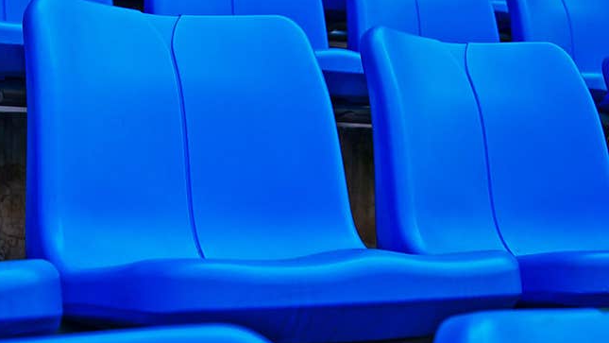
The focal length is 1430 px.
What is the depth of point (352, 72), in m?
1.842
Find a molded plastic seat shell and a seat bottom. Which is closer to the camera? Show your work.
Molded plastic seat shell: at (213, 183), depth ≈ 149.9 cm
Seat bottom: at (297, 294), depth ≈ 120.1 cm
Depths: 120.1 < 149.9
Closer: seat bottom
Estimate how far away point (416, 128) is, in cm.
158.9
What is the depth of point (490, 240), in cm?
160.2
